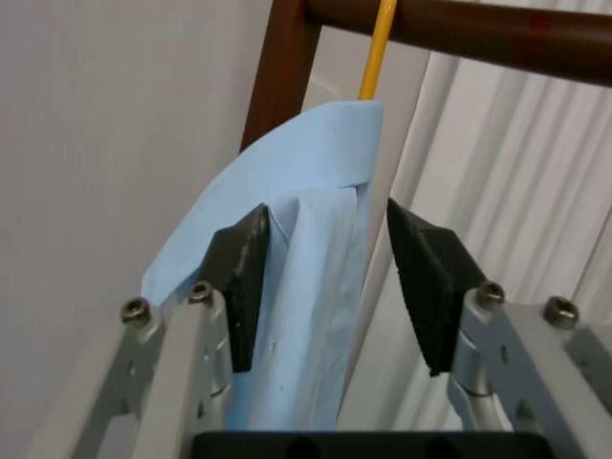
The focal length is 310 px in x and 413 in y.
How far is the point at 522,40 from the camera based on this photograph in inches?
6.35

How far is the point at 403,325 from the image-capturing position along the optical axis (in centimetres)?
61.4

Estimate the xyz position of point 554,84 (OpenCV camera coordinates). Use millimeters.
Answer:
(388, -166, 473)

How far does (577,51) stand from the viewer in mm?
147

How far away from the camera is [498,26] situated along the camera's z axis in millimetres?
168

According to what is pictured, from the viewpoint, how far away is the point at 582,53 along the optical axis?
0.479 feet

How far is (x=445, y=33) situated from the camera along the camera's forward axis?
0.618ft

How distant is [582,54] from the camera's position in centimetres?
14.6

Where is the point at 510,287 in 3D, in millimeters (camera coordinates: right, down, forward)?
(331, 70, 490)

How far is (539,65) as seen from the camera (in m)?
0.16

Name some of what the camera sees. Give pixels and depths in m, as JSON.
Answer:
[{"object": "brown rack bar", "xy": [460, 30], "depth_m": 0.181}]
